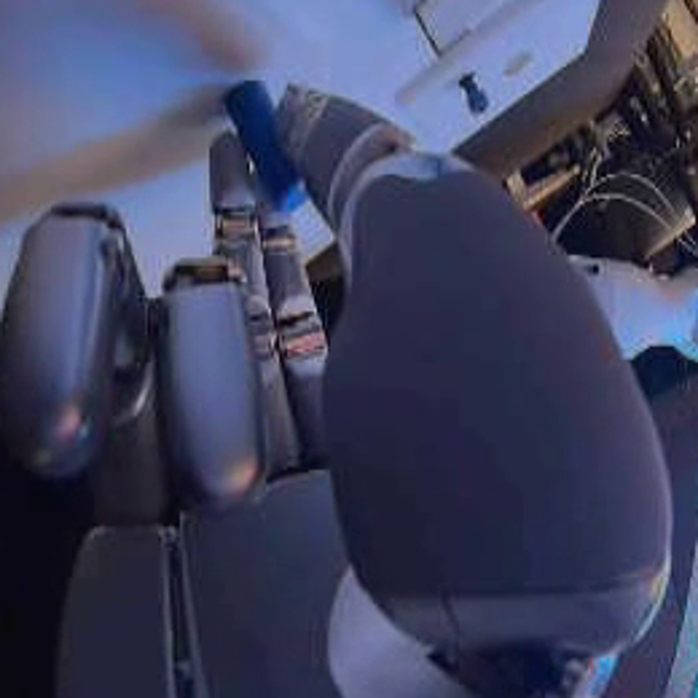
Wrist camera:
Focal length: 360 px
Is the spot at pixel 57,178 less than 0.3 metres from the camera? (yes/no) Yes
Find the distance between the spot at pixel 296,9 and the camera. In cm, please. Roughly 10 centimetres
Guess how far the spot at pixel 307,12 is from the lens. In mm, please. Roughly 107 millimetres
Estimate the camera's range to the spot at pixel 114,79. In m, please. Roughly 0.09 metres
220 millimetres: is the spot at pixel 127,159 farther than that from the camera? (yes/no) No
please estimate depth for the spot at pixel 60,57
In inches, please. Roughly 3 inches
